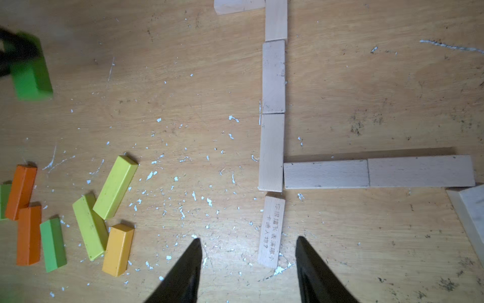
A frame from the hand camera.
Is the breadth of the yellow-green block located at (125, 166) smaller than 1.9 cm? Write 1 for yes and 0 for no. 0
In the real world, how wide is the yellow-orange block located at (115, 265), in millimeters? 33 mm
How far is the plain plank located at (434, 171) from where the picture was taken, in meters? 0.169 m
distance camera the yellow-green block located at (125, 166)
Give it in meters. 0.253 m
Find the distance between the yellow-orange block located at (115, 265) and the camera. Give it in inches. 9.5 in
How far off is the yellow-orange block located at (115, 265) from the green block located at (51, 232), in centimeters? 13.9 cm
